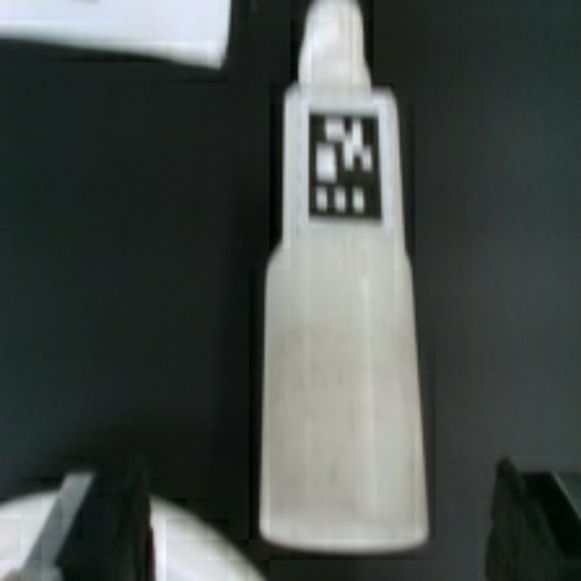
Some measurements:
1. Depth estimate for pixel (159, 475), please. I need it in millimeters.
It's about 130 millimeters away.
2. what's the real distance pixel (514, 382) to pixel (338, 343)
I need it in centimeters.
I get 7.9 centimeters.
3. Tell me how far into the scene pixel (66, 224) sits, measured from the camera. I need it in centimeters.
Approximately 14.0 centimeters.
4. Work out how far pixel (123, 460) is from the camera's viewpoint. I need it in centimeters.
Close to 13.0 centimeters.
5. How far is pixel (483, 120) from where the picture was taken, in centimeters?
Depth: 15.1 centimeters.
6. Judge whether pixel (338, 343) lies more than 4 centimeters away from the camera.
Yep.
